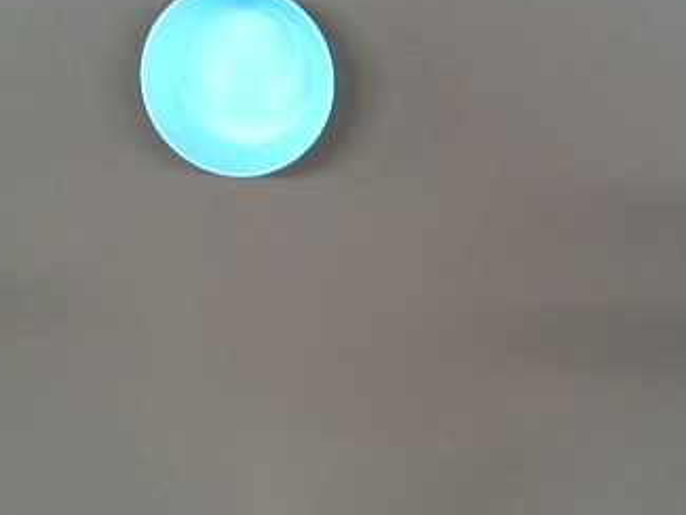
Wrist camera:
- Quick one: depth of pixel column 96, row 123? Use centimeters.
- 56.2 centimeters
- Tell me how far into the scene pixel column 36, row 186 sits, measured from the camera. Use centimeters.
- 57.7 centimeters
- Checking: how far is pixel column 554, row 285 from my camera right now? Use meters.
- 0.585 meters
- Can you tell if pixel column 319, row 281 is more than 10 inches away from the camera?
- Yes
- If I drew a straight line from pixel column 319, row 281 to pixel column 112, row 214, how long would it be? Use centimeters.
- 15.3 centimeters
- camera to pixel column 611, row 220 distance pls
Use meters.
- 0.568 meters
